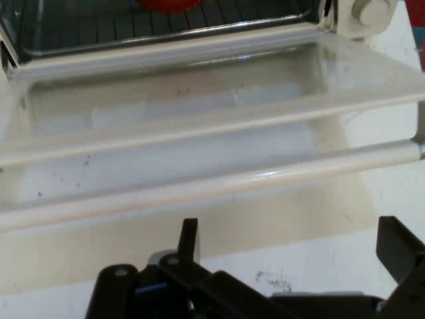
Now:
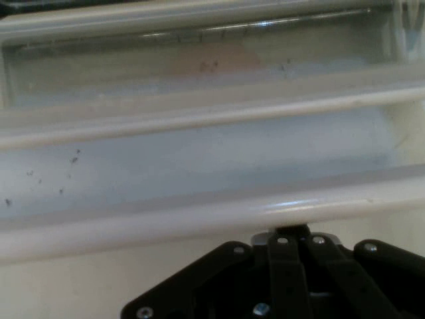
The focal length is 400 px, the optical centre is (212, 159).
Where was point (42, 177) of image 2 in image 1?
[63, 176]
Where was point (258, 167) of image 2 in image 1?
[220, 163]
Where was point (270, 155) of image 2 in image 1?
[228, 154]
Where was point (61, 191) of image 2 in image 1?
[78, 185]
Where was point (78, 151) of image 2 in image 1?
[89, 157]
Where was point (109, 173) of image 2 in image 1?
[112, 172]
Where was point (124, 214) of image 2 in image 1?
[127, 190]
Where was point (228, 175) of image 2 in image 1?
[198, 170]
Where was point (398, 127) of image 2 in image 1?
[319, 131]
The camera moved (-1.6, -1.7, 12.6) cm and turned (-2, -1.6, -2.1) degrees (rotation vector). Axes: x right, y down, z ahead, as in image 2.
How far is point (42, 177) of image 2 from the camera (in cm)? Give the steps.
In image 1: (63, 176)
Lens distortion: small
With the camera's turn undone = (63, 176) rotated by (2, 1.6, 2.1) degrees = (75, 157)
Parallax in x = 75 − 42 = 33 px
Pixels from centre = 75 − 212 = -137 px
Depth = (focal length × move right − pixels from centre × move ahead) / parallax = (400 × (-1.6) − (-137) × 12.6) / 33 = (-640 − (-1726.2)) / 33 = 1086.2 / 33 = 32.9 cm
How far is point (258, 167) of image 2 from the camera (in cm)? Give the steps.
In image 1: (220, 163)
Lens distortion: small
With the camera's turn undone = (220, 163) rotated by (2, 1.6, 2.1) degrees = (231, 150)
Parallax in x = 231 − 258 = -27 px
Pixels from centre = 231 − 212 = 19 px
Depth = (focal length × move right − pixels from centre × move ahead) / parallax = (400 × (-1.6) − 19 × 12.6) / (-27) = (-640 − 239.4) / (-27) = -879.4 / (-27) = 32.6 cm
